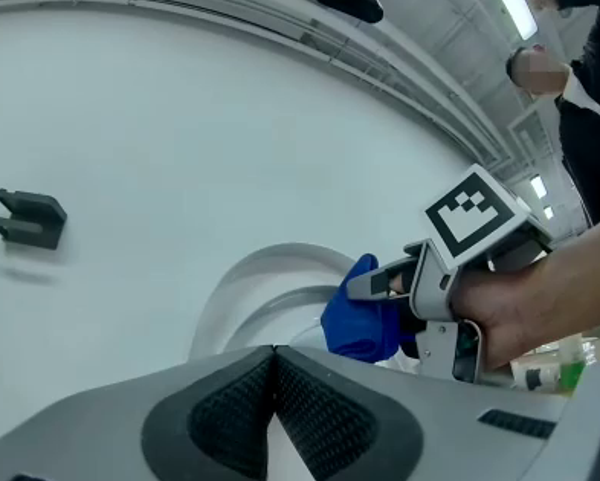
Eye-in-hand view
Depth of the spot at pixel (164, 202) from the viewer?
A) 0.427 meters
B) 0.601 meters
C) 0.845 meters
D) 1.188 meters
B)
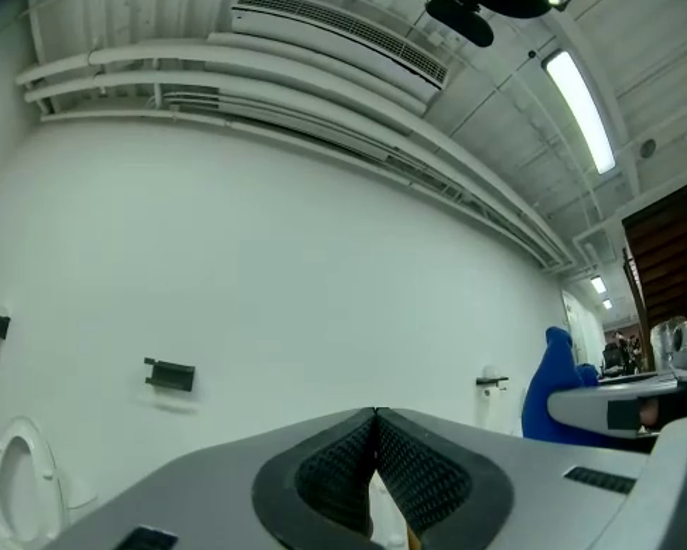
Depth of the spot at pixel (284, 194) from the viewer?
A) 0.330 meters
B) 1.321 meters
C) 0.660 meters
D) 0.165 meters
B)
